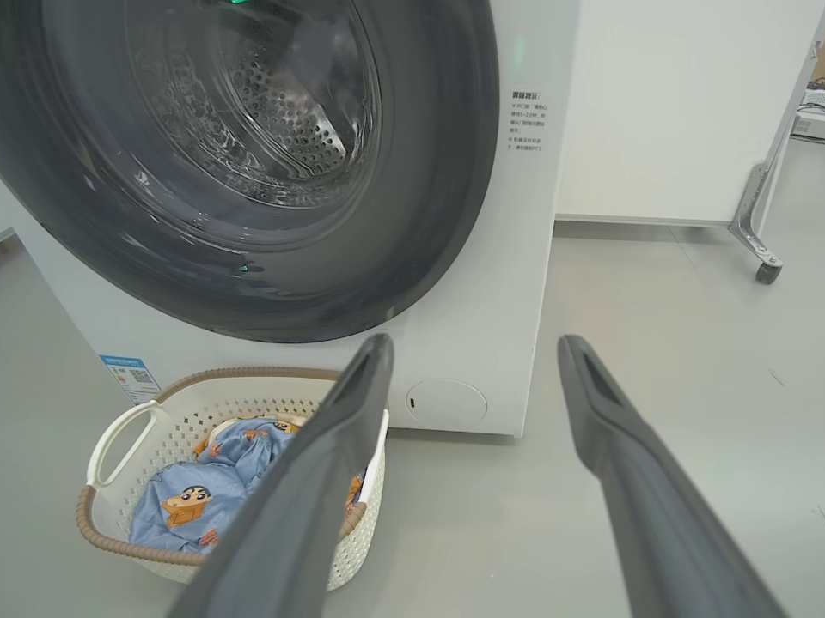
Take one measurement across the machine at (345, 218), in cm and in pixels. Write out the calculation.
Real span ≈ 56.1 cm
Edges: (10, 218), (553, 218)
Span in the image = 553 - 10 = 543 px
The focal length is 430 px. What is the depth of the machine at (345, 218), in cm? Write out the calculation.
Distance = focal length · real span / span in the image = 430 · 56.1 / 543 = 44.4 cm
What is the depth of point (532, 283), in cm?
44.7
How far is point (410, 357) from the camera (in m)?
0.526
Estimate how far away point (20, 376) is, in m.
0.744
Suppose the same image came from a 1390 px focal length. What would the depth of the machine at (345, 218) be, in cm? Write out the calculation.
Distance = focal length · real span / span in the image = 1390 · 56.1 / 543 = 143.6 cm
